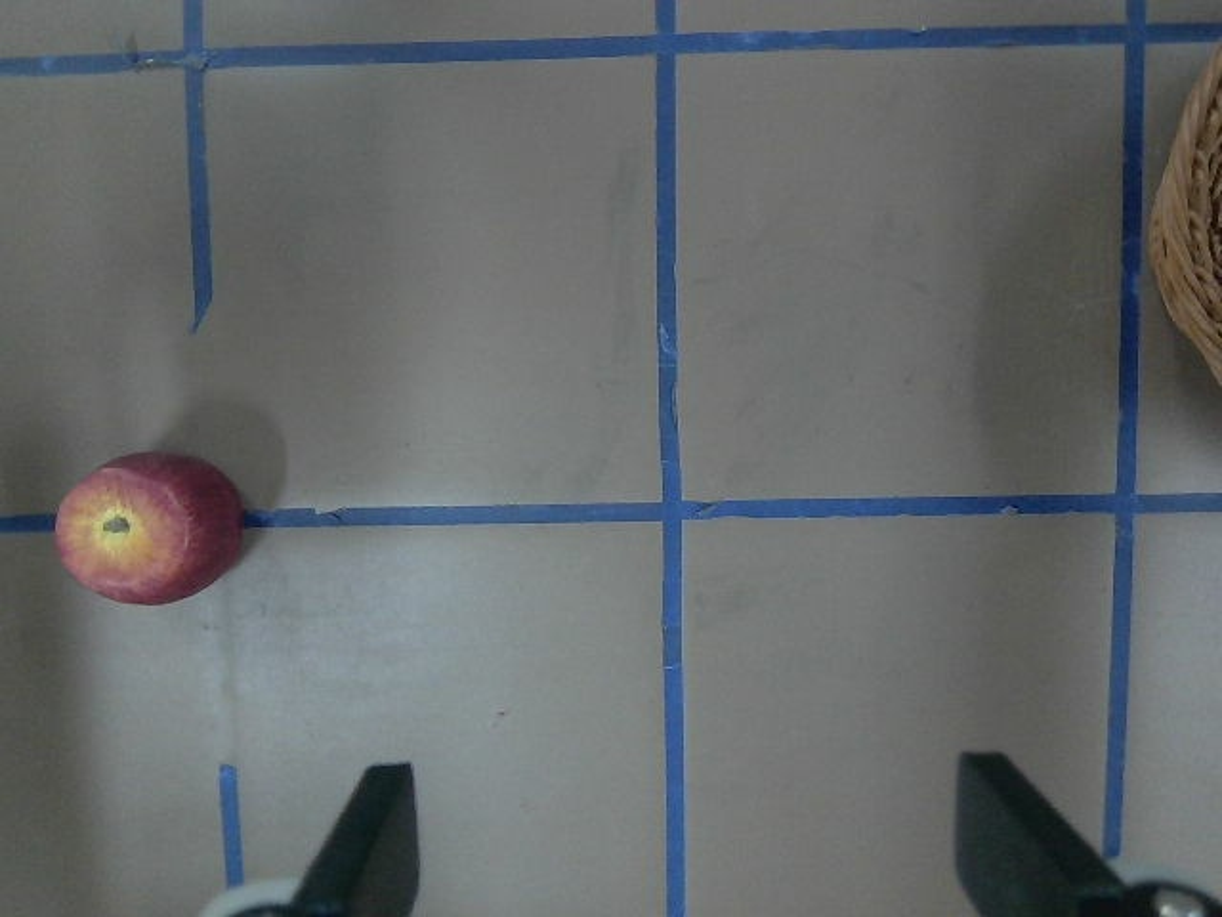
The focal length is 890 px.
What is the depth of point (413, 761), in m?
0.485
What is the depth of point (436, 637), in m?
0.477
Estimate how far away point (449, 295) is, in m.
0.459
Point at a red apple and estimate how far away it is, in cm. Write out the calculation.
Pixel: (149, 526)
Edge pixels: (148, 453), (148, 604)
Span in pixels = 604 − 453 = 151 px
Actual span ≈ 7.5 cm
Depth = focal length × actual span ÷ span in pixels = 890 × 7.5 ÷ 151 = 44.2 cm
